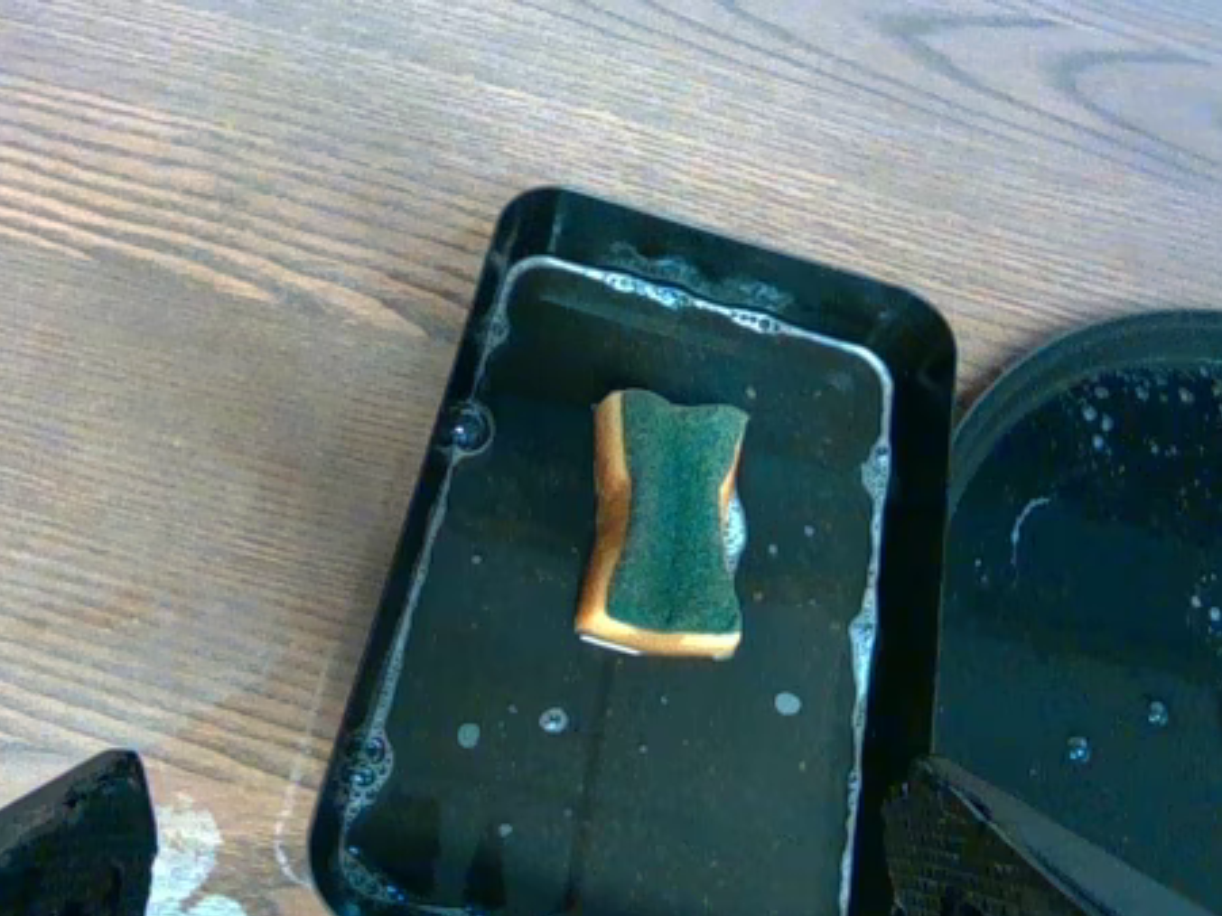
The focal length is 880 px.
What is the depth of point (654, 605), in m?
0.30
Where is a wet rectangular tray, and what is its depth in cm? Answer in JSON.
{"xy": [518, 789], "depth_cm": 29.5}
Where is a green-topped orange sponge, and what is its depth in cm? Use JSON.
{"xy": [667, 529], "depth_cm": 30.5}
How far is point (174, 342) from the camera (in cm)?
33.9
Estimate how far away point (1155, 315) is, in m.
0.38
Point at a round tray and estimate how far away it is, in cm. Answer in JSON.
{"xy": [1169, 681], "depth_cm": 34.4}
